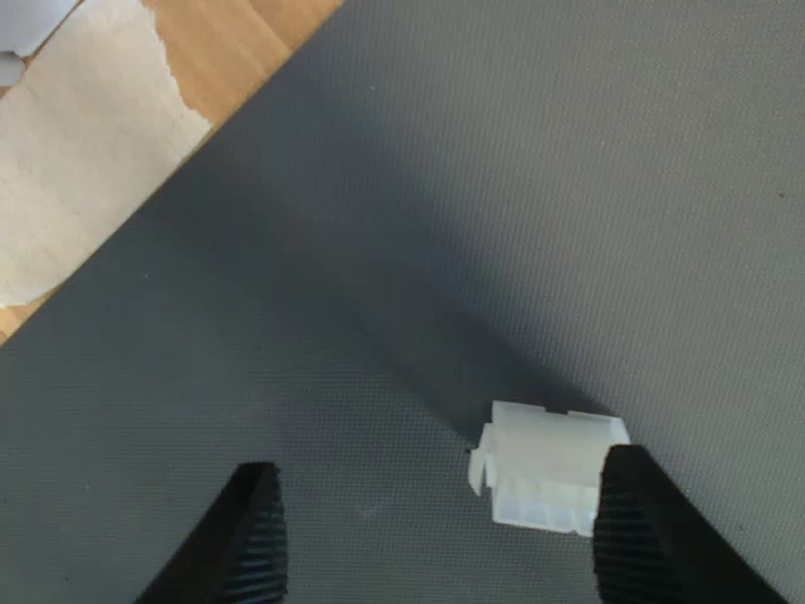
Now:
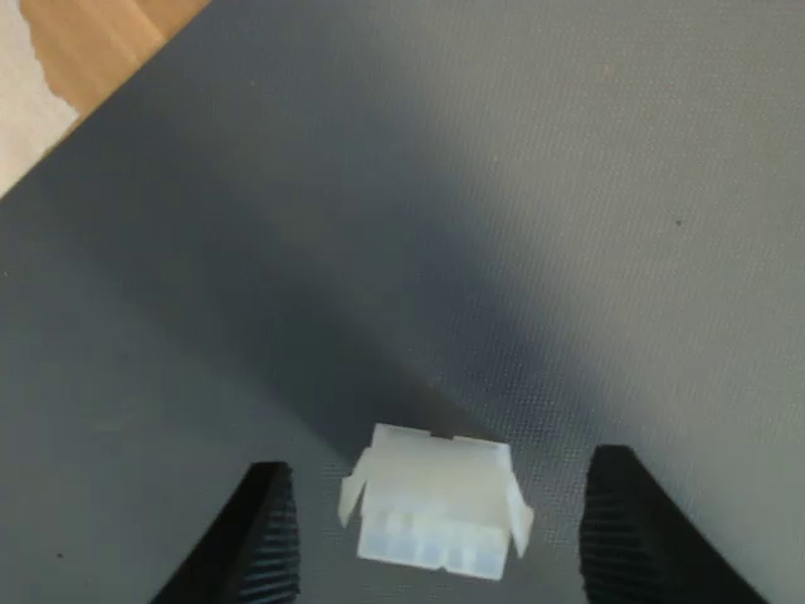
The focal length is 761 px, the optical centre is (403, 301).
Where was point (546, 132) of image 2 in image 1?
[652, 115]
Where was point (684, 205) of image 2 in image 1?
[790, 178]
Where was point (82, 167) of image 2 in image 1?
[215, 174]
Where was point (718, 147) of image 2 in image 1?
out of view
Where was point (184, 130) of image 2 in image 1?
[308, 134]
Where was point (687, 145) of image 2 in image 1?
[790, 120]
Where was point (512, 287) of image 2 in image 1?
[622, 265]
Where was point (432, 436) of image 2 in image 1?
[547, 411]
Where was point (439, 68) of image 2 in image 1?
[548, 61]
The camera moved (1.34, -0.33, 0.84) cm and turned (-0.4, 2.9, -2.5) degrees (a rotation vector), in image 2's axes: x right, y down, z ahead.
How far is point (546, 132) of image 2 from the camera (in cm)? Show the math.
In image 1: (652, 115)
Lens distortion: small
Corrected for the turn = (652, 115) rotated by (0.4, -2.9, 2.5) degrees = (618, 122)
Disparity in x = 618 − 546 = 72 px
Pixels from centre = 618 − 403 = 215 px
Depth = (focal length × move right − pixels from centre × move ahead) ÷ disparity = (761 × 1.34 − 215 × 0.84) ÷ 72 = (1019.74 − 180.6) ÷ 72 = 839.14 ÷ 72 = 11.7 cm
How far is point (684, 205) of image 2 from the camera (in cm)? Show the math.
In image 1: (790, 178)
Lens distortion: small
Corrected for the turn = (790, 178) rotated by (0.4, -2.9, 2.5) degrees = (748, 191)
Disparity in x = 748 − 684 = 64 px
Pixels from centre = 748 − 403 = 345 px
Depth = (focal length × move right − pixels from centre × move ahead) ÷ disparity = (761 × 1.34 − 345 × 0.84) ÷ 64 = (1019.74 − 289.8) ÷ 64 = 729.94 ÷ 64 = 11.4 cm
